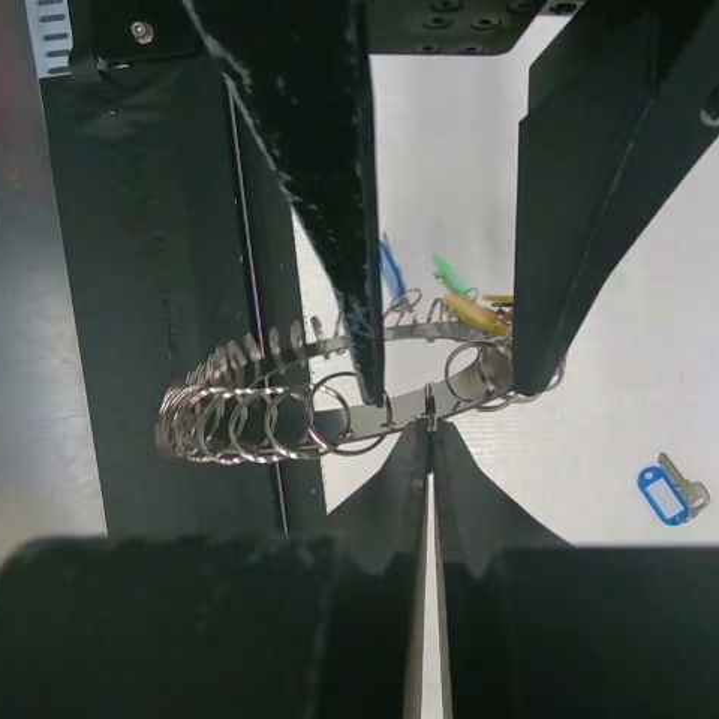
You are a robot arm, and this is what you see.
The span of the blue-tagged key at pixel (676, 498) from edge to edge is 0.03m.
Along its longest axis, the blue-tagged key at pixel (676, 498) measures 0.05m.
